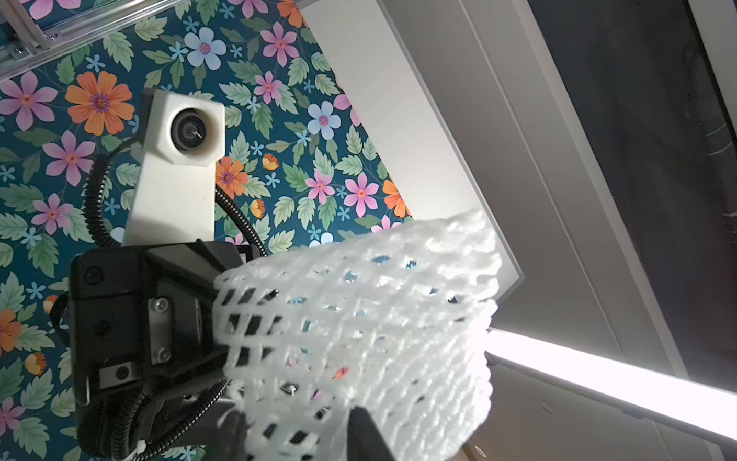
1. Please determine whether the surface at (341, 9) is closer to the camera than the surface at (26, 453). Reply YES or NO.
NO
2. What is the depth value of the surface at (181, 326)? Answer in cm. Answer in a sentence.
The distance from the camera to the surface at (181, 326) comes out to 14.2 cm.
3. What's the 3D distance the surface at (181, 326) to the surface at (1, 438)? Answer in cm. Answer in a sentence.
The 3D distance between the surface at (181, 326) and the surface at (1, 438) comes to 76.2 cm.
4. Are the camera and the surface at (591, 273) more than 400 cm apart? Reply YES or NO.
NO
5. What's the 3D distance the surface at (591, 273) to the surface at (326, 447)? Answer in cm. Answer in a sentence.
A straight line from the surface at (591, 273) to the surface at (326, 447) would be 233.8 cm long.
